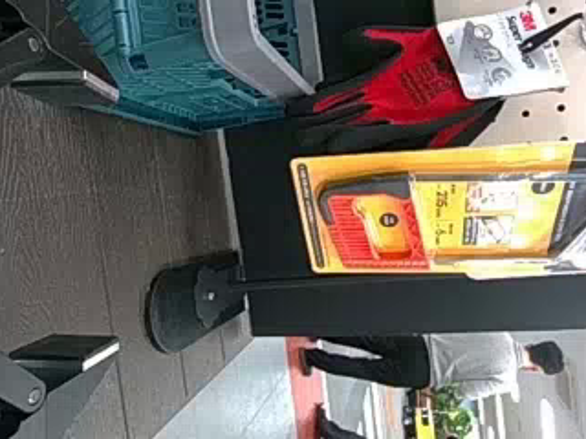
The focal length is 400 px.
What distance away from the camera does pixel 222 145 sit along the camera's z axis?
1.639 ft

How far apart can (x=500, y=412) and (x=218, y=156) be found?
13.152 ft

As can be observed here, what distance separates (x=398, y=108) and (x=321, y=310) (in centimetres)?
26.8

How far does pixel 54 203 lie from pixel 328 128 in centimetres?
19.8

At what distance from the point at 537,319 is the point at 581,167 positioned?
23.1 cm

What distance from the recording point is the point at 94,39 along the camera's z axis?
0.244 meters

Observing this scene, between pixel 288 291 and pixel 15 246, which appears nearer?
pixel 15 246

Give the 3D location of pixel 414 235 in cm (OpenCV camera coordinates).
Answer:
(9.5, 1.2, 30.9)

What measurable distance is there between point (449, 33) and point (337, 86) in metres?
0.092

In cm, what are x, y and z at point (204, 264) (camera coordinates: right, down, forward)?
(-9.3, 4.7, 41.7)

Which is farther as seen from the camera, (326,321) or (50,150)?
(326,321)

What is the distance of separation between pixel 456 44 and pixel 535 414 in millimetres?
4105

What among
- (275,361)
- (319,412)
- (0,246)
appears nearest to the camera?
(0,246)

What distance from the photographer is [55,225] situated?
0.837 feet

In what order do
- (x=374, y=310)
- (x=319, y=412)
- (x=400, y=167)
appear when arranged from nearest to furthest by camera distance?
(x=400, y=167) → (x=374, y=310) → (x=319, y=412)

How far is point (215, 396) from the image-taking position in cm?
148.0

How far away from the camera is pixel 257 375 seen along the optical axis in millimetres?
1853

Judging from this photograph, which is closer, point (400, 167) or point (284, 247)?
point (400, 167)

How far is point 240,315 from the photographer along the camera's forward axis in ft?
1.603

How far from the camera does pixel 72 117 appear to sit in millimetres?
278

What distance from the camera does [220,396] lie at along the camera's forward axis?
151.5 centimetres

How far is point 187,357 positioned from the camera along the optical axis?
0.379 m

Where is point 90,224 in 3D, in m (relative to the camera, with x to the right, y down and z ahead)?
(-0.144, 0.003, 0.284)
